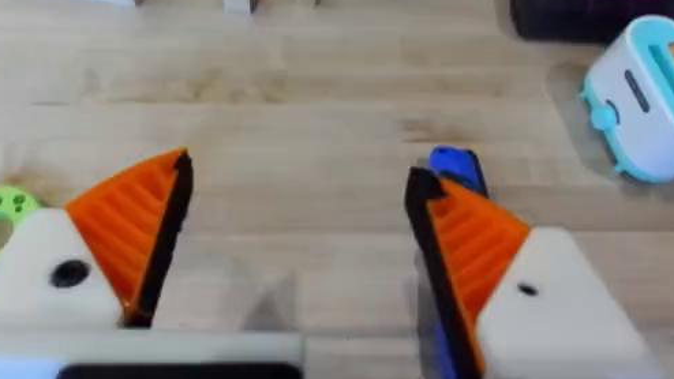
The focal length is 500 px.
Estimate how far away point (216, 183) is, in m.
0.462
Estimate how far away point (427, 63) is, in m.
0.531
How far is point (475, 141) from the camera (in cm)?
48.8
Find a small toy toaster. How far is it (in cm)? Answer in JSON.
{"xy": [656, 96], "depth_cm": 40.8}
